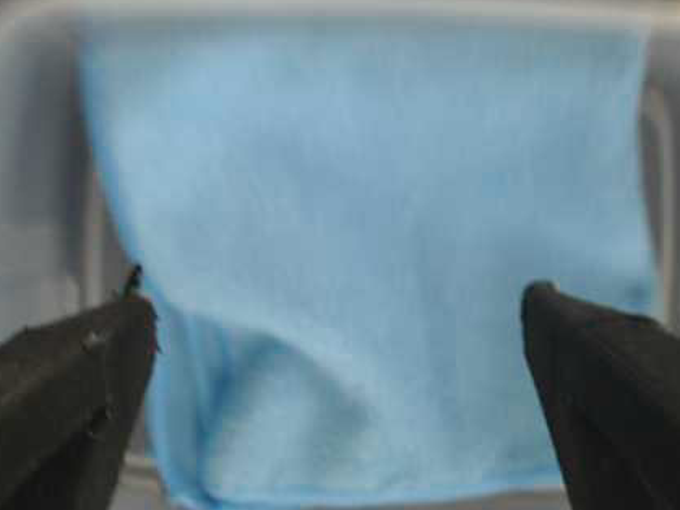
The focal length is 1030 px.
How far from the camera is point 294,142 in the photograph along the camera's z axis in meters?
0.28

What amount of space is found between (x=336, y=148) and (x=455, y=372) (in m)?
0.07

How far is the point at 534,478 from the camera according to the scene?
0.31 meters

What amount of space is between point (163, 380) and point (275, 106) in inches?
3.42

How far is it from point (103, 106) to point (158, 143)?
1.8cm

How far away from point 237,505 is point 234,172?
99 mm

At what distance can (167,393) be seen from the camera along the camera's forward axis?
0.30 m

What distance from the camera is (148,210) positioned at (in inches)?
11.26

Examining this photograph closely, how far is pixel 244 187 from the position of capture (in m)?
0.29

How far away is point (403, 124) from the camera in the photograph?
0.931 ft

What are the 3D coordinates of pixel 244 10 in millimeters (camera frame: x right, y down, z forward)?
(-25, -64, 270)

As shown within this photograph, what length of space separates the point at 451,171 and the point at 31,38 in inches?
4.66

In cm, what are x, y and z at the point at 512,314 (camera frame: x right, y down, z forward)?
(5.0, 1.7, 29.9)

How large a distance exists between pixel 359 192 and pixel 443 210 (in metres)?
0.03

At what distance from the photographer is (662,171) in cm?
32.1

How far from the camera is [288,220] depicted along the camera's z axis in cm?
29.0

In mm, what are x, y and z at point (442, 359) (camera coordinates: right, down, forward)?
(30, 30, 298)

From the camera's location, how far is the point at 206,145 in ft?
0.93
